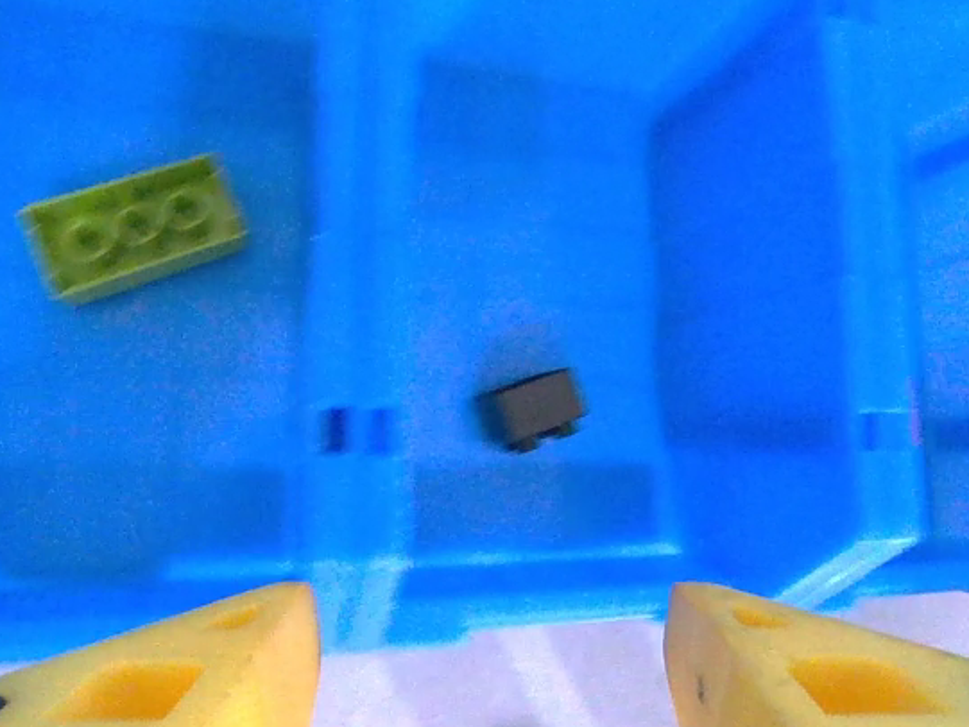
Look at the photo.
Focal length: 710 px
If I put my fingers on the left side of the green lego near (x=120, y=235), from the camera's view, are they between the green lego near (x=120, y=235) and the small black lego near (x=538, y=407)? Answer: No.
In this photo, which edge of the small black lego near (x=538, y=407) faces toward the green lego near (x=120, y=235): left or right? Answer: Left.
